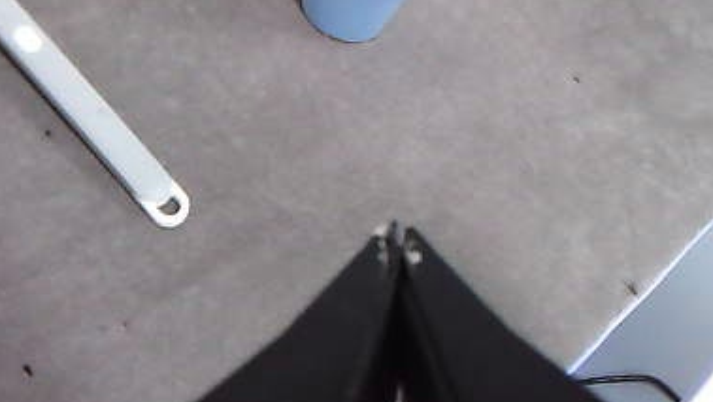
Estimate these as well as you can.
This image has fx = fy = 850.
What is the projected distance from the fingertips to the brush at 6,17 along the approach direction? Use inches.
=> 12.2 in
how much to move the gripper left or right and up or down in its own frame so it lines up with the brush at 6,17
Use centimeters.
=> Left 20.0 cm / down 5.1 cm
